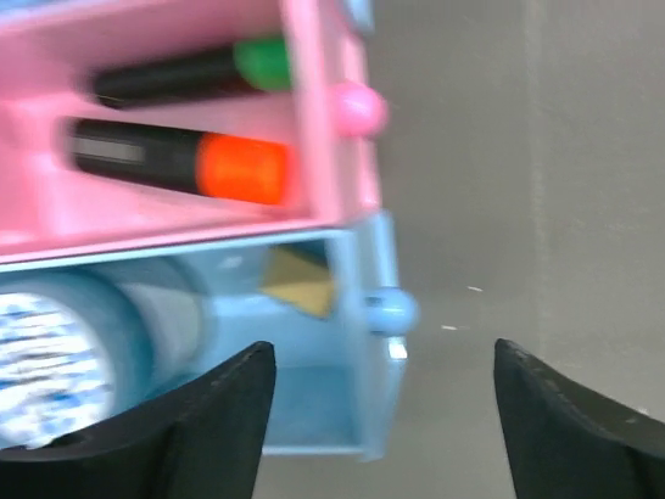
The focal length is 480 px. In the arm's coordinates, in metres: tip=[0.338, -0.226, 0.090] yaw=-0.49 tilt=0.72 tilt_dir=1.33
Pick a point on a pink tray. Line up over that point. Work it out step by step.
Pink tray: at (49, 209)
Going straight down, the gripper lands at: (397, 333)
Offset right in the picture ≈ -0.180 m
Offset up in the picture ≈ 0.047 m
Picture right, in the arm's axes = (cos(yaw), sin(yaw)) = (cos(-0.49), sin(-0.49)) = (0.882, -0.471)
Picture up, in the arm's axes = (-sin(yaw), cos(yaw)) = (0.471, 0.882)
Move = offset right × picture right + offset up × picture up = -0.180 × (0.882, -0.471) + 0.047 × (0.471, 0.882) = (-0.137, 0.126) m
New position = tip + move = (0.338, -0.226) + (-0.137, 0.126) = (0.201, -0.100) m
Distance to move = √((-0.137)² + 0.126²) = 0.186 m
Lined up to begin with (within 0.02 m)? 0.186 ≥ 0.02, so no
